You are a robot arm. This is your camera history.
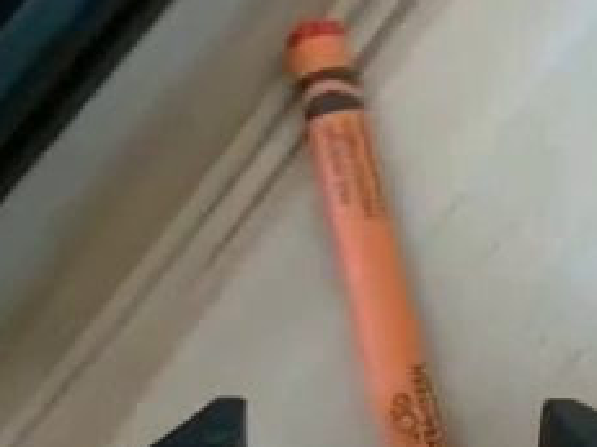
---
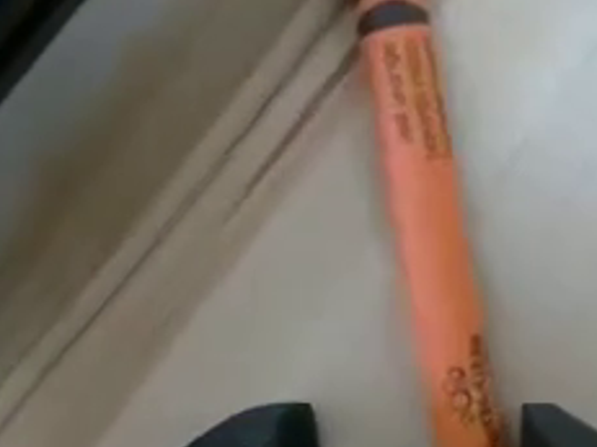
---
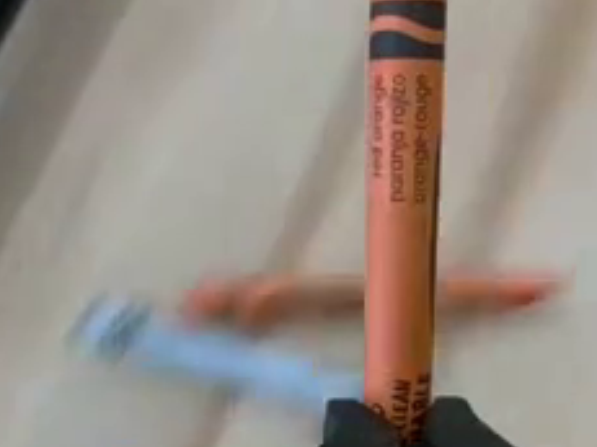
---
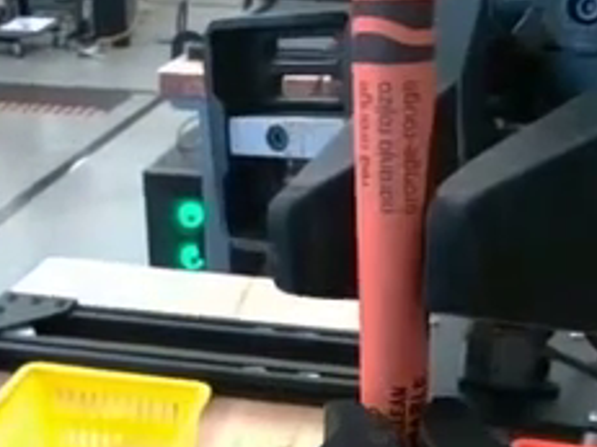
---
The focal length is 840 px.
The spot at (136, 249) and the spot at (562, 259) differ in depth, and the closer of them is the spot at (562, 259).
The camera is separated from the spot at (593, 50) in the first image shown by 12.4 centimetres.
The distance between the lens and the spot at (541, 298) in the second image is 8.6 centimetres.
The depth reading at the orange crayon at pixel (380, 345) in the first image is 11.3 centimetres.
